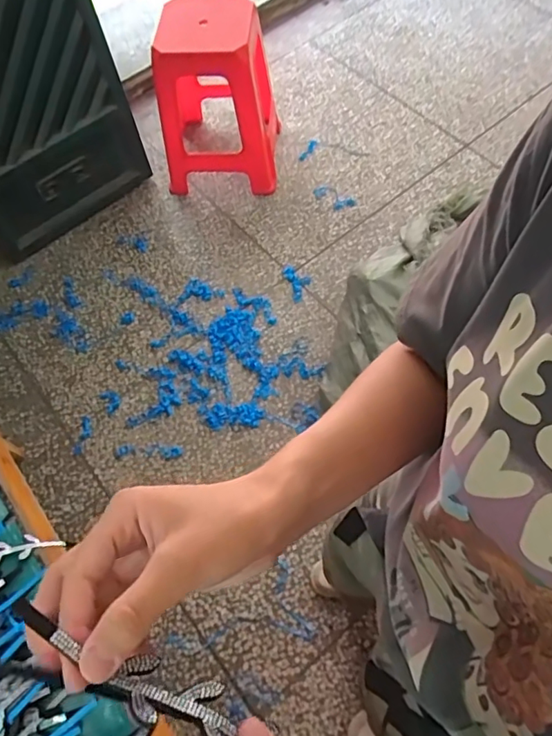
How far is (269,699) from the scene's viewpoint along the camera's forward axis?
1106mm

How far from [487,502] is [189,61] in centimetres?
141.9

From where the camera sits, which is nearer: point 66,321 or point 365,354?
point 365,354

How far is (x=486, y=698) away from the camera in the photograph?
10.14 inches

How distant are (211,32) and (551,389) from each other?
150.4cm

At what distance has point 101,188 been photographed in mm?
1599

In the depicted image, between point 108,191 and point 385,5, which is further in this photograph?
point 385,5

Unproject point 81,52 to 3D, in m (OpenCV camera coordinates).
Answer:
(-0.500, -0.814, 1.341)

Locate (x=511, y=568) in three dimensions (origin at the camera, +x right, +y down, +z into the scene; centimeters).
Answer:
(10.7, 9.1, 24.3)

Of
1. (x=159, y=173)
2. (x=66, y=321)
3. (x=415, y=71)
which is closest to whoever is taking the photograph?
(x=66, y=321)

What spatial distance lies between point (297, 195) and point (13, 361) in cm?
98.9

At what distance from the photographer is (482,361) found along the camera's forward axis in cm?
26.9

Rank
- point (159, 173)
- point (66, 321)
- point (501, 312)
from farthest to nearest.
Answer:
point (159, 173)
point (66, 321)
point (501, 312)

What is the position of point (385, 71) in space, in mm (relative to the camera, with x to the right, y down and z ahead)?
(411, -1117, 1975)

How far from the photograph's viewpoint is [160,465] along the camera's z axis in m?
1.32

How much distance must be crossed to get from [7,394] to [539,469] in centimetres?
144.8

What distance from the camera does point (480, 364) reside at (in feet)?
0.88

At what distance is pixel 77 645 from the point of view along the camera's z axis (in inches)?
8.60

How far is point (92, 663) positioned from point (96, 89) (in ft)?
5.08

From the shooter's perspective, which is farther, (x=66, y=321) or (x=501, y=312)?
(x=66, y=321)

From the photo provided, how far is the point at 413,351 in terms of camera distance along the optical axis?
37.7 centimetres

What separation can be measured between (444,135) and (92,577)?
6.309 ft

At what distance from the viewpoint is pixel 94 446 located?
1349 mm
